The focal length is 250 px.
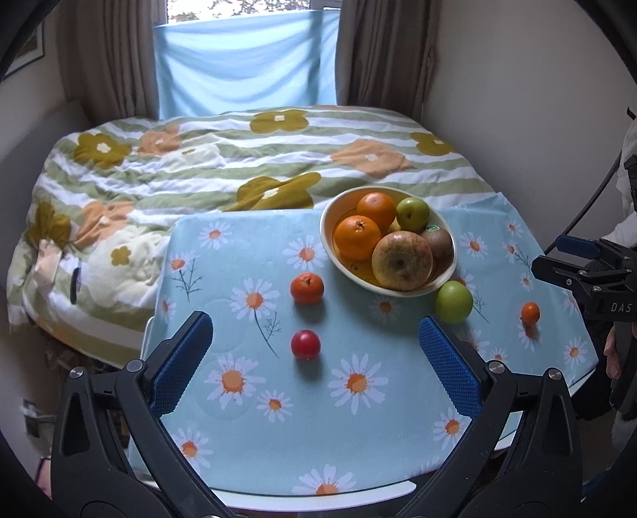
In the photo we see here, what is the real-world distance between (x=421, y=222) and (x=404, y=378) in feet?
0.699

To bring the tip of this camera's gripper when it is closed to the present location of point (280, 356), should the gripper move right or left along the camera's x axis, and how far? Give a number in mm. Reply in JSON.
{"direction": "left", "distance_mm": 40}

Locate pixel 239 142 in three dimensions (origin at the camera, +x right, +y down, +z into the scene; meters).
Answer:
(-0.311, -0.402, 0.886)

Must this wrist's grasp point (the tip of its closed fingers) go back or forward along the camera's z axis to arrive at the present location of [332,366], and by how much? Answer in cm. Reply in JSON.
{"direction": "forward", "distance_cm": 11.2}

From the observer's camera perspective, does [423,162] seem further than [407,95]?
No

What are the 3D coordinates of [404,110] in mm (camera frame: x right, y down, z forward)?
(560, -850, 1346)

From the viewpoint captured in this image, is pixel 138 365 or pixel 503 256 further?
pixel 503 256

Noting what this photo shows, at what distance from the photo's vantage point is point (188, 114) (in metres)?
1.243

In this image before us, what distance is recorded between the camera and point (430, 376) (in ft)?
0.762

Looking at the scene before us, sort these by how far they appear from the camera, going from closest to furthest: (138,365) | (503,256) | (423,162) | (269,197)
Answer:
(138,365) → (503,256) → (269,197) → (423,162)

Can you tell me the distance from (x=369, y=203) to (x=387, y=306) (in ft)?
0.476

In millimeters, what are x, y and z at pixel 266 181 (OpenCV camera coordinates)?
(-157, -194, 739)

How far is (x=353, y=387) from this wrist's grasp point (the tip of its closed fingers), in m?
0.158

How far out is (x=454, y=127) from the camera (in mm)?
1074

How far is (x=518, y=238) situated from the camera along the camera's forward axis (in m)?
0.387

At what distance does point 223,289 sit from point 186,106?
1464 mm

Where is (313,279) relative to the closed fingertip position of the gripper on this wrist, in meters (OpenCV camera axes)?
(-0.004, 0.007, 0.150)

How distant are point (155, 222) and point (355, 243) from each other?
0.632 m

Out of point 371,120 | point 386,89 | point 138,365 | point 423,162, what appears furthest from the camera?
point 386,89

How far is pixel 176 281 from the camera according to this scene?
0.297 m

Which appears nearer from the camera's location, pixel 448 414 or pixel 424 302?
pixel 448 414

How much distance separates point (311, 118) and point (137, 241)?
869 mm

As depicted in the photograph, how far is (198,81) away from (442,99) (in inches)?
56.33

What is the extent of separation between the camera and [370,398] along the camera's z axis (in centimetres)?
21.9

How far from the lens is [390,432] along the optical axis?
192mm

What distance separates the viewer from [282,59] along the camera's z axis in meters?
1.151

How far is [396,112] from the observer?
1.267 m
